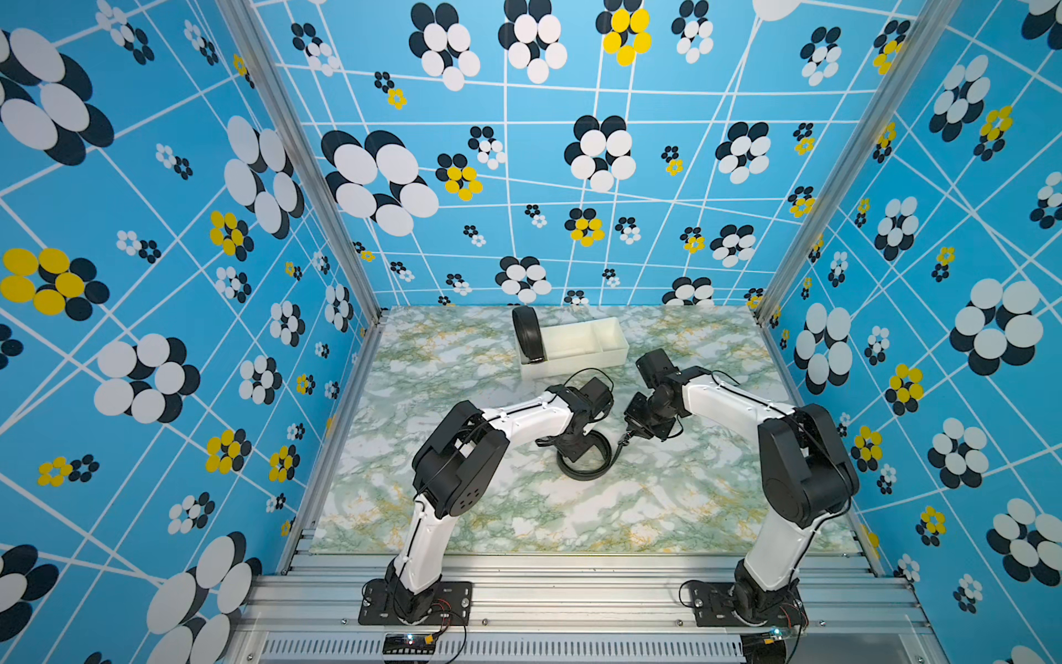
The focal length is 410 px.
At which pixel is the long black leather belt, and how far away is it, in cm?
(530, 344), 97.5 cm
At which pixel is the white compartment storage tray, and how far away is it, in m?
(588, 346), 1.135 m
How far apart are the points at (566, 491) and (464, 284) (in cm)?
65.3
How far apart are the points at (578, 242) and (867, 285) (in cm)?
65.2
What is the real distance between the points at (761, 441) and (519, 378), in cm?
66.1
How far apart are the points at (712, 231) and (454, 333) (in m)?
0.76
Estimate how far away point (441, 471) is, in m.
0.53
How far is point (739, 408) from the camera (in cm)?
57.9
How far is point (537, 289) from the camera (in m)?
1.21
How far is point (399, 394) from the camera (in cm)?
105.6
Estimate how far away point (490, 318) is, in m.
1.22
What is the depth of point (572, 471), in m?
0.88
